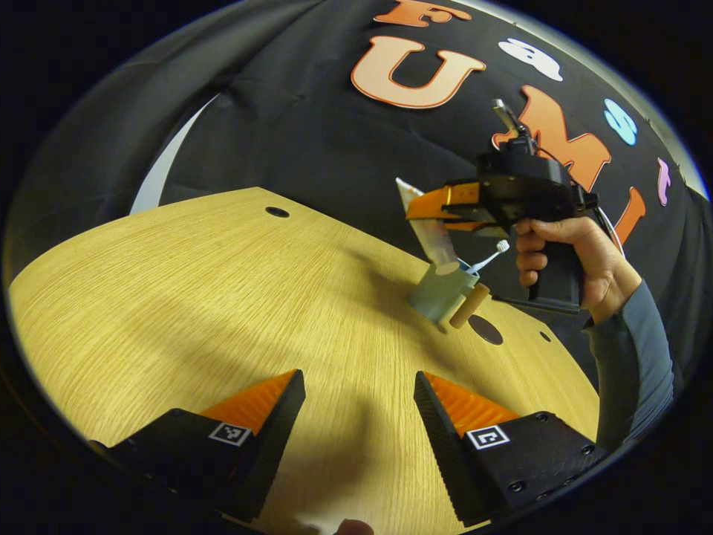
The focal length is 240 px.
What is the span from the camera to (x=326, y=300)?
29.0cm

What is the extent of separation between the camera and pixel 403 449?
0.444 feet

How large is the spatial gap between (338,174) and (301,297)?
440 mm

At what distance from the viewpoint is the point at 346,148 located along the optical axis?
54.3 cm

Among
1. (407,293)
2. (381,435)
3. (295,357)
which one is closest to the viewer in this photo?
(381,435)

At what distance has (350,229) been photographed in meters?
0.621

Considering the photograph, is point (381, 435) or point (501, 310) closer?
point (381, 435)

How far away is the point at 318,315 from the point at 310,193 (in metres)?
0.464

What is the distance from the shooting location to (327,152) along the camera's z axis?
0.552 metres

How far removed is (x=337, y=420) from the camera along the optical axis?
14.7cm

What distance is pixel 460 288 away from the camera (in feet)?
1.096

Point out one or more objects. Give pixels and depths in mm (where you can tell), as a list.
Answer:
- wooden handle [469,305]: 320 mm
- wooden desktop [179,297]: 179 mm
- toothpaste tube [430,236]
- white toothbrush [492,257]
- round dark coaster [485,329]: 417 mm
- pale blue-green cup [436,296]: 353 mm

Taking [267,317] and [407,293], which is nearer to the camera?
[267,317]

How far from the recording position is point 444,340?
0.320m

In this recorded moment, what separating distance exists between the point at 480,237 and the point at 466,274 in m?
0.345

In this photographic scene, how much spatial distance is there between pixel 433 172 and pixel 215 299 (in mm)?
561

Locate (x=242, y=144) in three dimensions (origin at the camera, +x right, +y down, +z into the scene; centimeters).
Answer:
(-30.2, -37.3, 49.9)

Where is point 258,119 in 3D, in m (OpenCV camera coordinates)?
(-0.257, -0.444, 0.469)
